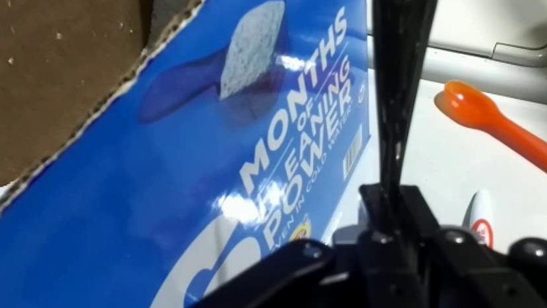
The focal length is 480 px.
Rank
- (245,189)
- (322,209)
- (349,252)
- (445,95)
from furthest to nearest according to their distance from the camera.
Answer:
(445,95)
(322,209)
(245,189)
(349,252)

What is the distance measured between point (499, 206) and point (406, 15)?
0.266 meters

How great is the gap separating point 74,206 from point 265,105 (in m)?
0.101

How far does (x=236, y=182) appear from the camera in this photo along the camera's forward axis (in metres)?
0.209

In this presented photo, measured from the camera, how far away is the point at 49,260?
5.12 inches

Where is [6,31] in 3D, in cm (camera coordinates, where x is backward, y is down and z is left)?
(-27.2, -6.6, 14.4)

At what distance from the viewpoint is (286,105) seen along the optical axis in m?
0.233

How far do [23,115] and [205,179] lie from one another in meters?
0.166

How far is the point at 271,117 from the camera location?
0.726ft

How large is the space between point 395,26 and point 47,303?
0.413 feet

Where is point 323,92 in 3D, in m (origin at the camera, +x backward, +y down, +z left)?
(-0.275, -0.035, -0.029)

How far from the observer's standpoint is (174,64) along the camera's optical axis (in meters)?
0.150

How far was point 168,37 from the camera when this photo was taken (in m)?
0.146

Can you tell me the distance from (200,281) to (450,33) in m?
0.377

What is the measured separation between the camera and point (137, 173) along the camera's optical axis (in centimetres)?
15.0

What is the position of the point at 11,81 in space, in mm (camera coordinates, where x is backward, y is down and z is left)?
(-283, -41, 147)

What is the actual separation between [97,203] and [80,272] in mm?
21

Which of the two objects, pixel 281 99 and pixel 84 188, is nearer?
pixel 84 188

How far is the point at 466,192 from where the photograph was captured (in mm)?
372

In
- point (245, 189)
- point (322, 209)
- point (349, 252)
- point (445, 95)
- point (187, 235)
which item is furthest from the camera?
point (445, 95)

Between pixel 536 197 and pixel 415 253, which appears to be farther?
pixel 536 197

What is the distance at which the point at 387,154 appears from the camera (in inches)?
6.20

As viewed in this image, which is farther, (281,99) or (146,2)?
(146,2)
